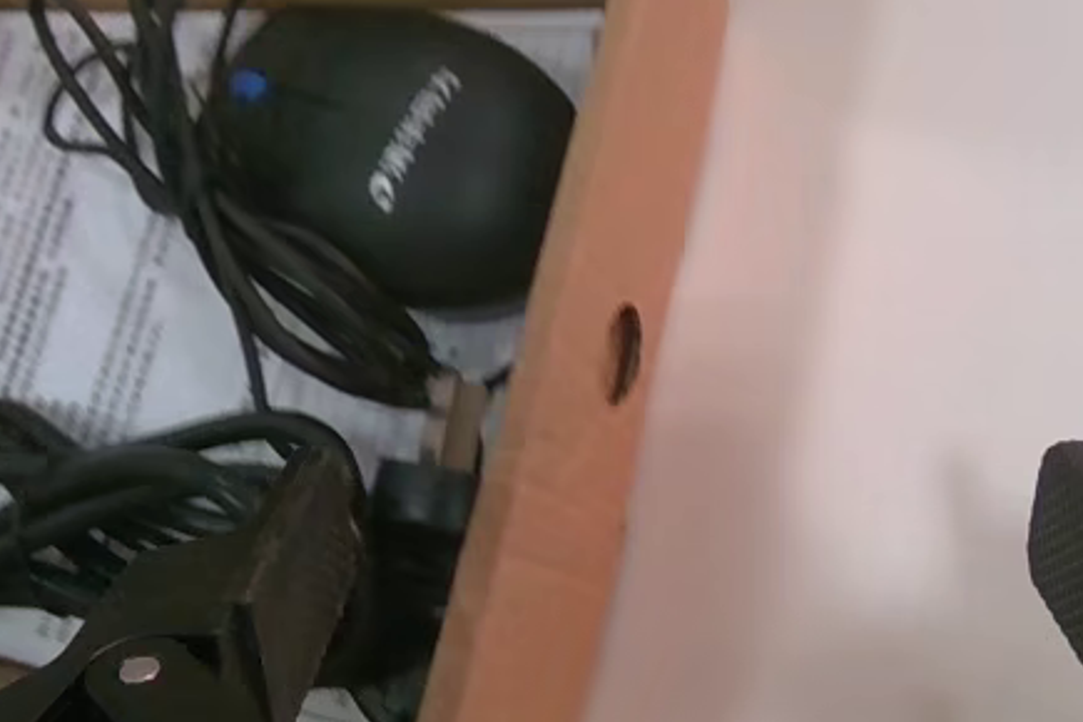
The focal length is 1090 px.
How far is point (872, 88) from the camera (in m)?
0.22
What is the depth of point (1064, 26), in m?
0.21
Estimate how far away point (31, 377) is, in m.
0.27
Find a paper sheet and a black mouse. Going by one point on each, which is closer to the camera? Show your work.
Paper sheet: pixel (41, 304), depth ≈ 27.4 cm
Black mouse: pixel (394, 125), depth ≈ 21.1 cm
Depths: 21.1 < 27.4
Closer to the camera: black mouse
